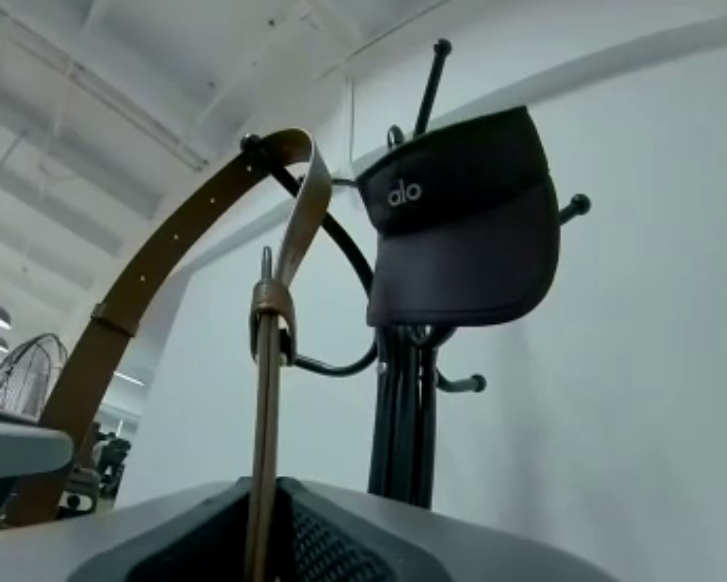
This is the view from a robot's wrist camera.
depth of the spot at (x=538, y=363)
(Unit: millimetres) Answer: About 496 millimetres.
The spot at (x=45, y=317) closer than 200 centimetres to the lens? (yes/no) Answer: No.
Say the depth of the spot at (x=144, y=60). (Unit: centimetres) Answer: About 165.7 centimetres.
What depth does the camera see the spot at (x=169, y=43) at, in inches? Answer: About 62.5 inches.
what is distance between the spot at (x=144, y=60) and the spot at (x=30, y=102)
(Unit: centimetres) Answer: About 137.0 centimetres.
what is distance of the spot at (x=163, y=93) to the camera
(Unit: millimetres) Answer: About 1822 millimetres.
